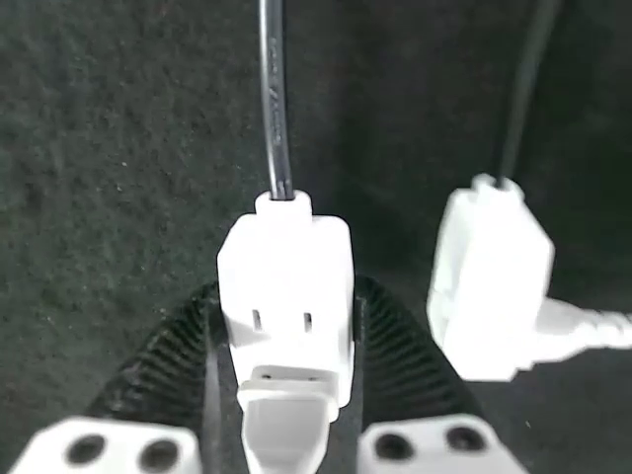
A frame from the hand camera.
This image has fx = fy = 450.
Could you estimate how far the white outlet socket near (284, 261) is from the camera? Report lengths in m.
0.106 metres

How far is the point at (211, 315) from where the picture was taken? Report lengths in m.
0.112 metres

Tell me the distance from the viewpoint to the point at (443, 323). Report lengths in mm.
130 millimetres

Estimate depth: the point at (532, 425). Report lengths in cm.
19.0 centimetres

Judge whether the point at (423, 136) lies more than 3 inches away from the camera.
Yes

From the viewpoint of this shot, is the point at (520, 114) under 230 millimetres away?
Yes

